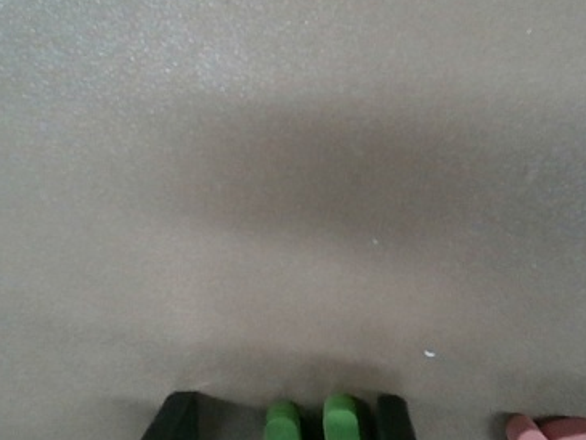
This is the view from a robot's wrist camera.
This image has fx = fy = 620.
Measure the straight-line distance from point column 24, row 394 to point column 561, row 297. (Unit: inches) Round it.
5
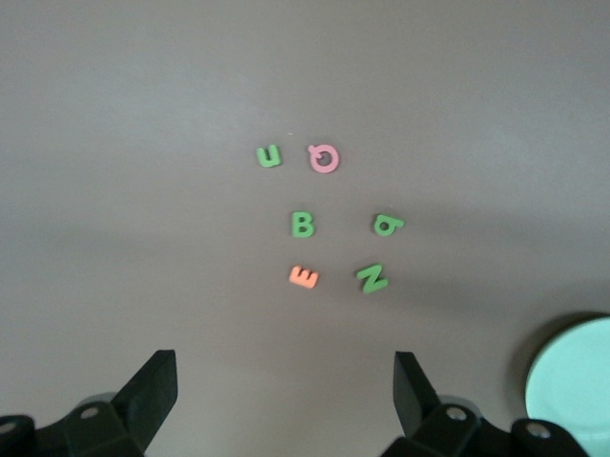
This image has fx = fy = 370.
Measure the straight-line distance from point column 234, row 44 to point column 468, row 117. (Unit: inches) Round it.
11
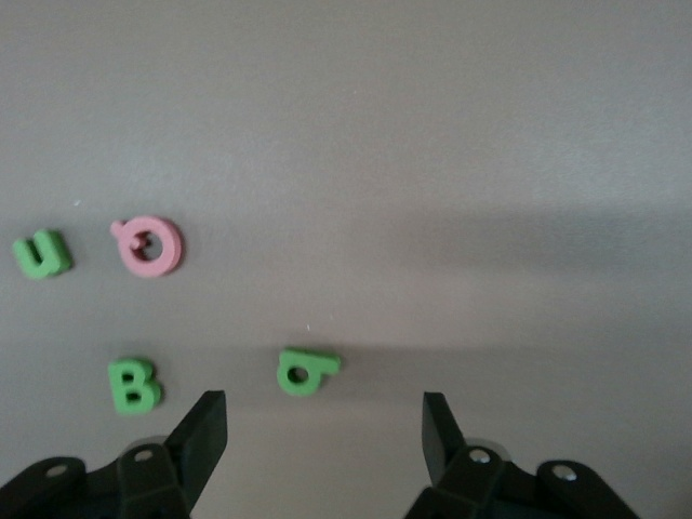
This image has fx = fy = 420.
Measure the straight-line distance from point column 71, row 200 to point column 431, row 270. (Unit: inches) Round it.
8
